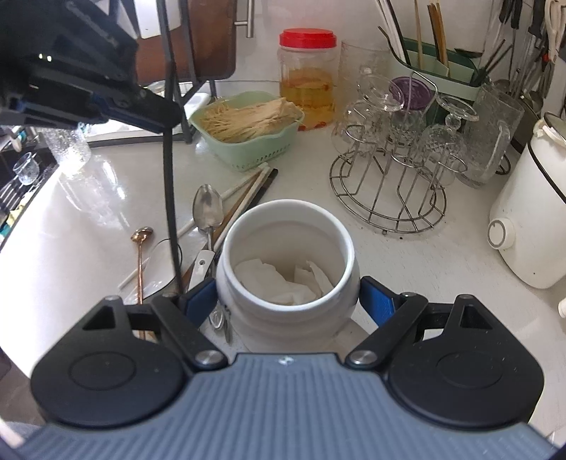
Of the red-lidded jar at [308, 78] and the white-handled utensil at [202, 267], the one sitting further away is the red-lidded jar.
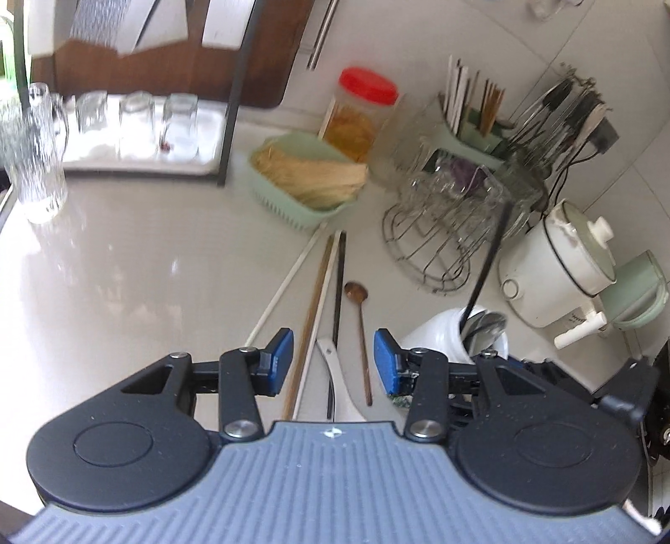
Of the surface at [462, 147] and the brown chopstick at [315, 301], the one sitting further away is the surface at [462, 147].
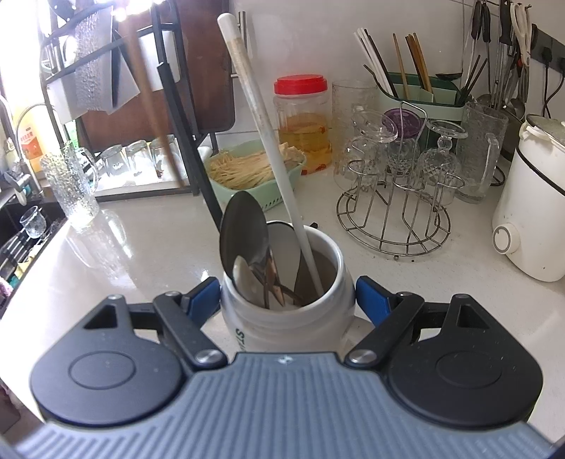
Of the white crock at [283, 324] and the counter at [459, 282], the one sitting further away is the counter.
